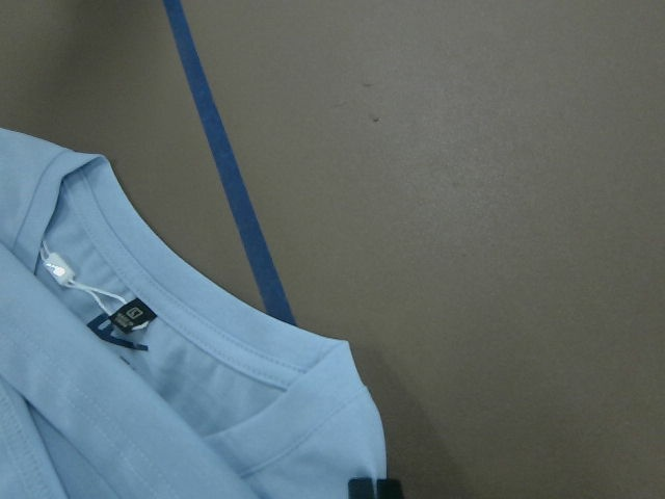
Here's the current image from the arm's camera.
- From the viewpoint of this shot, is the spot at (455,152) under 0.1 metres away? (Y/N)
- N
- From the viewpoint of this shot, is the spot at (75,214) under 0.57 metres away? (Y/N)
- Y
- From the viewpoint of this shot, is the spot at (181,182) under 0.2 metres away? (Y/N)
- N
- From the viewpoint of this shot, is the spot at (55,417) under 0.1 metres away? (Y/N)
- N
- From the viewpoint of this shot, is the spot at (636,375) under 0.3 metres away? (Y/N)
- Y
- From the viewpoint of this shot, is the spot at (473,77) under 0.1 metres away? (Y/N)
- N
